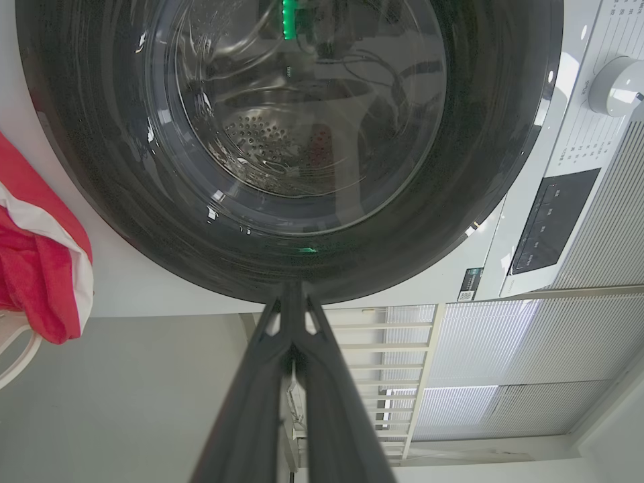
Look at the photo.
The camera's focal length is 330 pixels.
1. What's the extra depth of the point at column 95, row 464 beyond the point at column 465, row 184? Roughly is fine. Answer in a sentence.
Depth difference is 237 mm.
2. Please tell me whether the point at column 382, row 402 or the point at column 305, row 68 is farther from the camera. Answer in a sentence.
The more distant is the point at column 382, row 402.
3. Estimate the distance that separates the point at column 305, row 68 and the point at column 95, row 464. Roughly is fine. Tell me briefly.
Looks like 822 mm.
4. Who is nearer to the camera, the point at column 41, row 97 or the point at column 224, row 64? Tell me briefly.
The point at column 41, row 97, it seems.
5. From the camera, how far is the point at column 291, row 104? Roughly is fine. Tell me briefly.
About 387 mm.
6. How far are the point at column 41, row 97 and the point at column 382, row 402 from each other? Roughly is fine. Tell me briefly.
Looks like 2574 mm.
